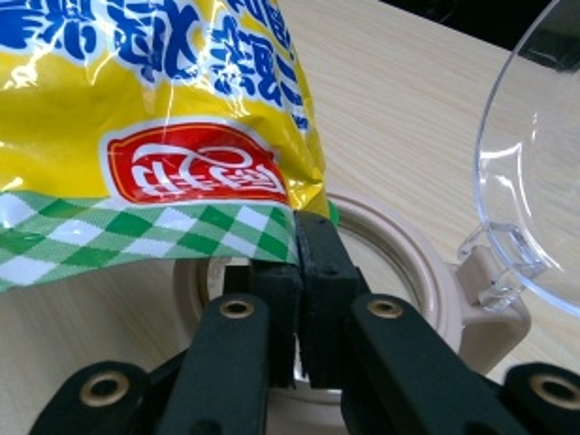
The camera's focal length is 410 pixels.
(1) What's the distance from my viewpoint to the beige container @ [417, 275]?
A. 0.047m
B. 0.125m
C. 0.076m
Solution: B
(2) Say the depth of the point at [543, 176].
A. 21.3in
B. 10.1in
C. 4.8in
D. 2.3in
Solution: C
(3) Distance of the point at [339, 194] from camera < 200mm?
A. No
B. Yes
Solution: B
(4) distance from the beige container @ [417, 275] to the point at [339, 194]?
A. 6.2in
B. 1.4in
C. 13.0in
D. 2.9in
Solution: B
